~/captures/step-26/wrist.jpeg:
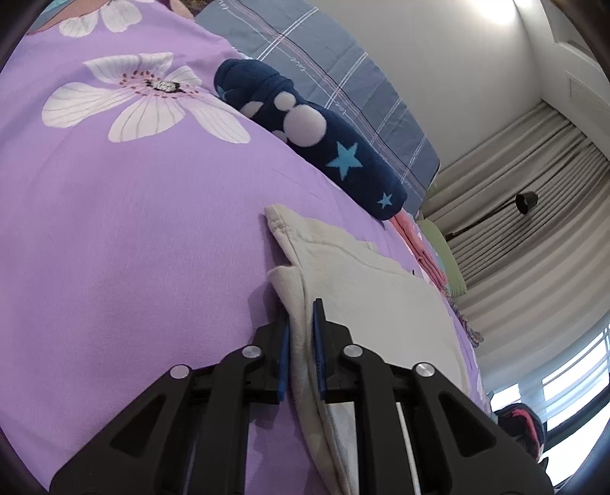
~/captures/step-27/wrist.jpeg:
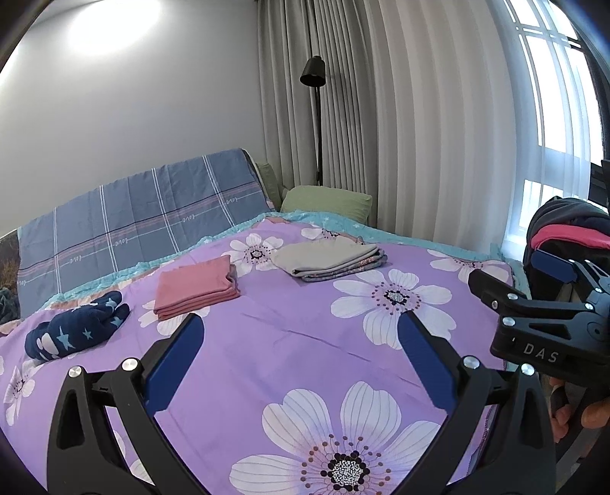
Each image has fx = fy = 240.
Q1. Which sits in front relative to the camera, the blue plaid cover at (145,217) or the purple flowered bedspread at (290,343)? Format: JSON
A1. {"value": "purple flowered bedspread"}

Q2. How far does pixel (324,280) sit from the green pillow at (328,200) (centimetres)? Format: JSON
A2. {"value_cm": 71.1}

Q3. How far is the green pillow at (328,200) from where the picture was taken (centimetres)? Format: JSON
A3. {"value_cm": 115.4}

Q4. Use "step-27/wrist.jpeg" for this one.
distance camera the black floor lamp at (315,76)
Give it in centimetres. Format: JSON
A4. {"value_cm": 92.3}

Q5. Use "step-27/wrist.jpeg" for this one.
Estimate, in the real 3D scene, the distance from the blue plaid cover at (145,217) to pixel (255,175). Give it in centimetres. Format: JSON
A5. {"value_cm": 67.7}

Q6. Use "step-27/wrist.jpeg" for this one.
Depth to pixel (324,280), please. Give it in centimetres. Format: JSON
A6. {"value_cm": 51.8}

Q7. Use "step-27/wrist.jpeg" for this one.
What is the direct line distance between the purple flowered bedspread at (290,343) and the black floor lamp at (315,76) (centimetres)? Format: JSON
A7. {"value_cm": 114.0}

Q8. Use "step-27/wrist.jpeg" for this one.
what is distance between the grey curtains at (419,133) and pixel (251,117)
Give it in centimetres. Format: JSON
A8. {"value_cm": 116.0}

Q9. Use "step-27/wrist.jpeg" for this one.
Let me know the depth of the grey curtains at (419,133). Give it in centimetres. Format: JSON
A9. {"value_cm": 88.0}

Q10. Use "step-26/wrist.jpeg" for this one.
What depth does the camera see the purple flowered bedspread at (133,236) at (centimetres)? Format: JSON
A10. {"value_cm": 8.5}

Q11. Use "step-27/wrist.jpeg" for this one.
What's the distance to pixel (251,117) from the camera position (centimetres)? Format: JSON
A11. {"value_cm": 147.7}

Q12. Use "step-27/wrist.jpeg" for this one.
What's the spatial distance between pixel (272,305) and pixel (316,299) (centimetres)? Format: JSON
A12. {"value_cm": 8.6}

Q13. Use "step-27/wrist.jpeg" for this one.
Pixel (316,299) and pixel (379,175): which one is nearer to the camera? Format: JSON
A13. {"value": "pixel (316,299)"}

